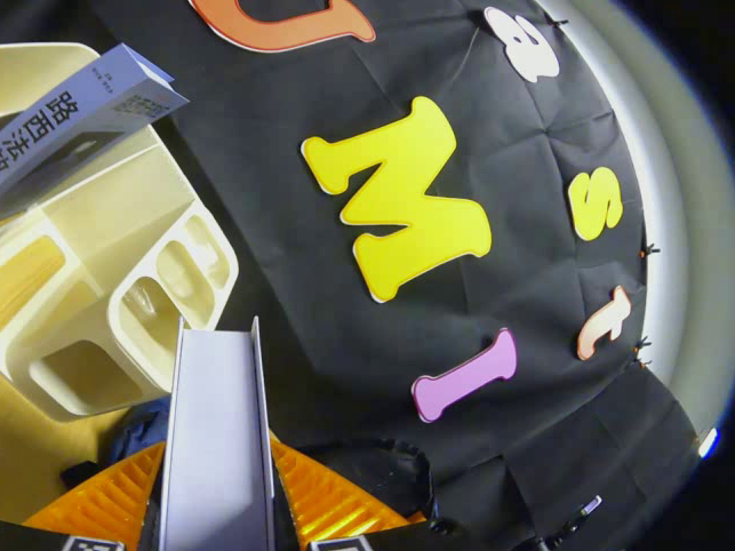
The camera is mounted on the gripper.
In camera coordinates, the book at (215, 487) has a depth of 87 millimetres.
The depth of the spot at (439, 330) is 758 millimetres.
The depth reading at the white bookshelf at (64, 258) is 304 millimetres.
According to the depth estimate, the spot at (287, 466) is 108 millimetres from the camera.
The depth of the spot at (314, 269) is 647 millimetres.
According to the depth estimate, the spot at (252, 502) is 87 millimetres from the camera.
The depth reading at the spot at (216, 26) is 438 millimetres.
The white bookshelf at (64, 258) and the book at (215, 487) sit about 382 millimetres from each other.
